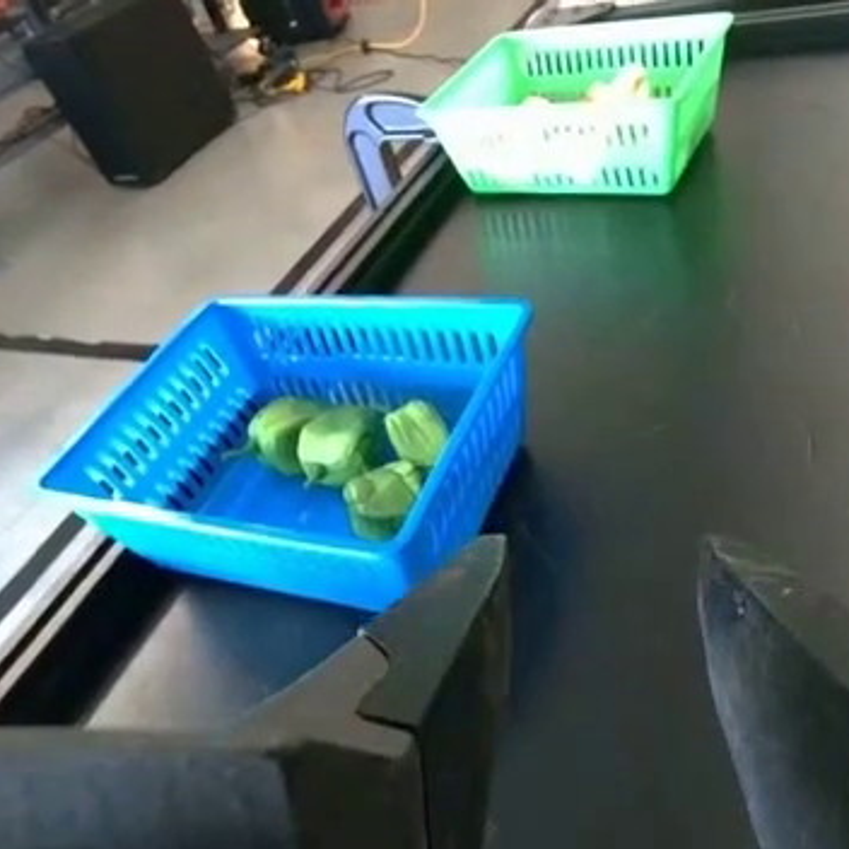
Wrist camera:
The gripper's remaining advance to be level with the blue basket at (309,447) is 181 millimetres.
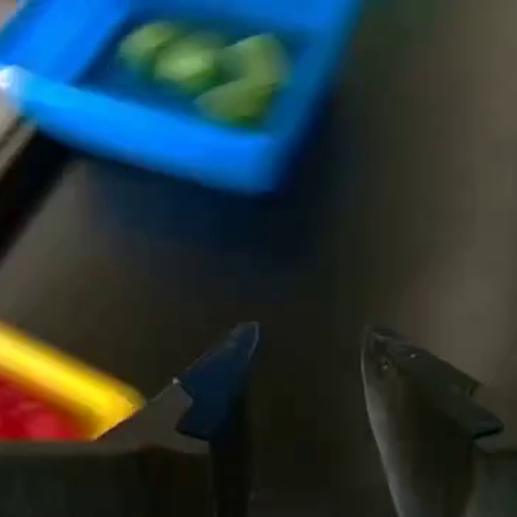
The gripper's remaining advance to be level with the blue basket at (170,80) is 179 millimetres.
